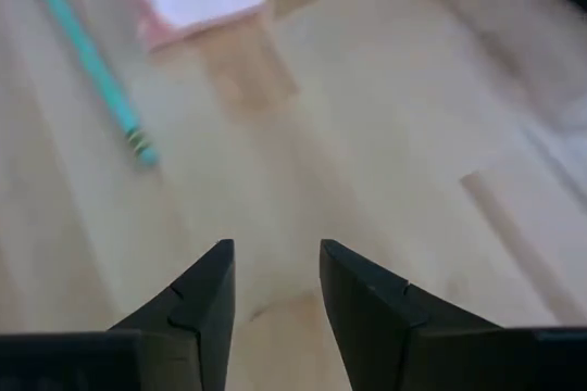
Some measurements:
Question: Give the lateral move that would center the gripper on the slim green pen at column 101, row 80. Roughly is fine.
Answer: My estimate is 95 mm left.

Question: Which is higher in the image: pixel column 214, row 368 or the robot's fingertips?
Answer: The robot's fingertips are higher in the image.

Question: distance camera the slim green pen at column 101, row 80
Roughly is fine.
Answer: Its depth is about 196 mm.

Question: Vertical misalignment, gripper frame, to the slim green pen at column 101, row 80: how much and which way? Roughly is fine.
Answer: About 47 mm up.

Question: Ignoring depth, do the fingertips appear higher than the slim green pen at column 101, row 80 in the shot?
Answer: No.

